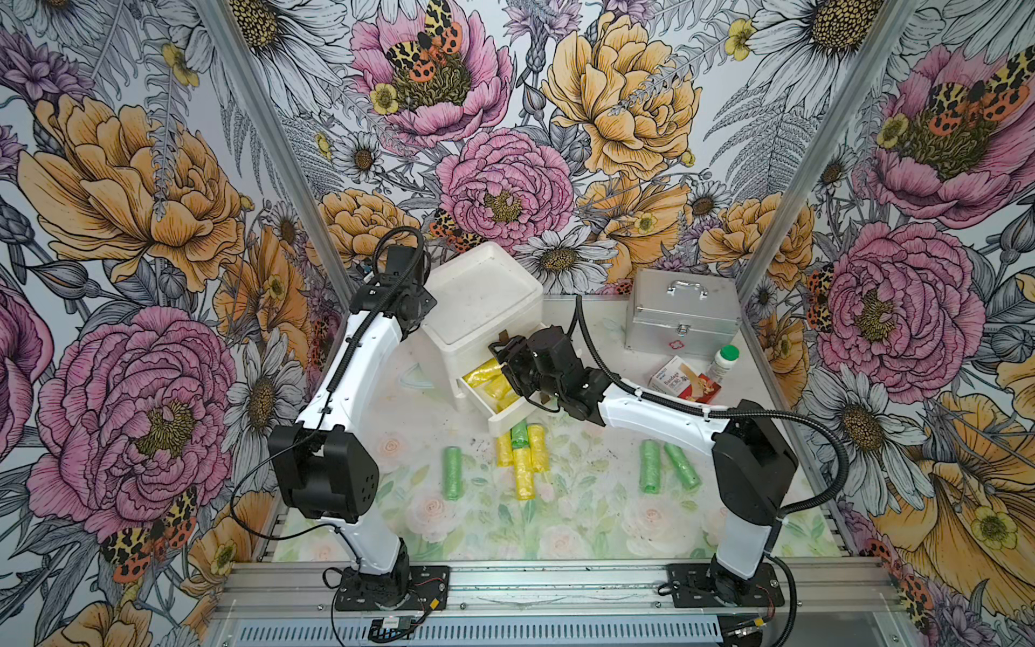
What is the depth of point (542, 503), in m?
0.86
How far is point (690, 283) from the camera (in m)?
1.06
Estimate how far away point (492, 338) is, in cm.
85.8
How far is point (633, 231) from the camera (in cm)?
110.2
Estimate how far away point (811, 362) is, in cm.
98.0
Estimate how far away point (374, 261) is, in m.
0.73
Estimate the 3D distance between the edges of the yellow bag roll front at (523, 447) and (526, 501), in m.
0.11
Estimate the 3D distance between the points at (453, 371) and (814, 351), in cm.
83.8
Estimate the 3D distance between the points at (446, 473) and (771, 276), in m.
1.00
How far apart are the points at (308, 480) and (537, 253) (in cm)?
83.8
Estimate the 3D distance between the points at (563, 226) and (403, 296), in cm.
60.7
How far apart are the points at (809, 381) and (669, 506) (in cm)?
47.1
